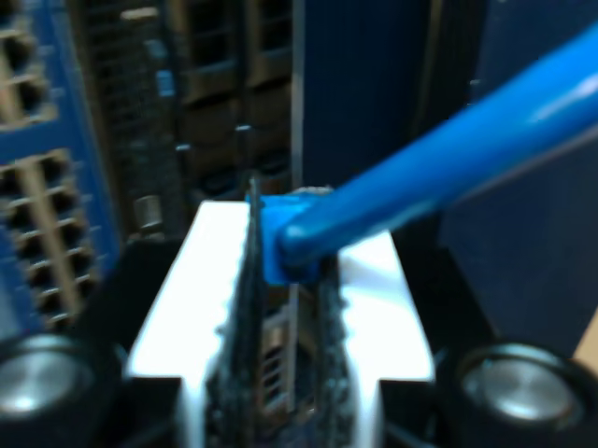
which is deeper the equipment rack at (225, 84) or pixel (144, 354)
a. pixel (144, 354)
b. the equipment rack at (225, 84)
b
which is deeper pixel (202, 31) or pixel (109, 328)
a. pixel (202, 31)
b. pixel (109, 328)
a
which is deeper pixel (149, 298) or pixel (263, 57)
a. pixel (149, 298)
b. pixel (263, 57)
b
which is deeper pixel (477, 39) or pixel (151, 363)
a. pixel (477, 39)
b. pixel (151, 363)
a
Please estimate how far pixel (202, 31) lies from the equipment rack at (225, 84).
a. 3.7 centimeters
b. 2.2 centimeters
b
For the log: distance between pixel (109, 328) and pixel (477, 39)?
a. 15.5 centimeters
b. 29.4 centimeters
b
